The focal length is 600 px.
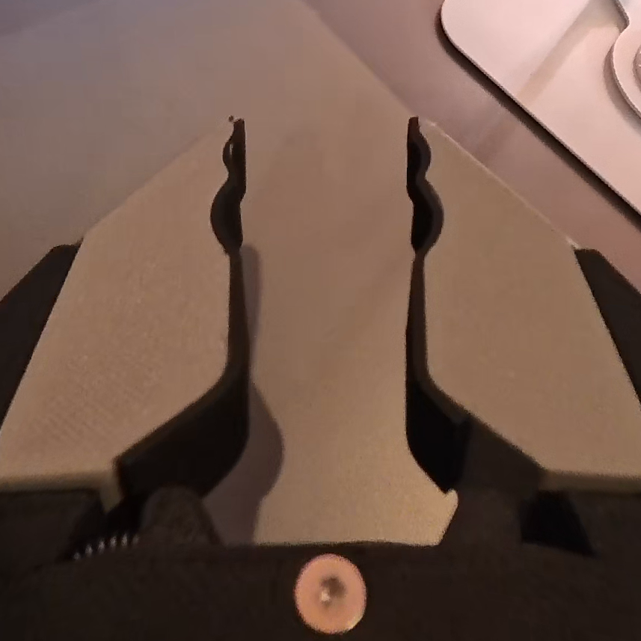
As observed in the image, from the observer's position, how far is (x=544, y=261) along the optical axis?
0.297 ft

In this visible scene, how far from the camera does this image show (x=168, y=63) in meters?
0.241

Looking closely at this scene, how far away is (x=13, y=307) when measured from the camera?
84 millimetres

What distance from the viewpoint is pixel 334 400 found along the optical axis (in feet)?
0.699

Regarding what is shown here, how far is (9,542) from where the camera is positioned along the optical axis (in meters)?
0.064

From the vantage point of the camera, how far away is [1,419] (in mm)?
72
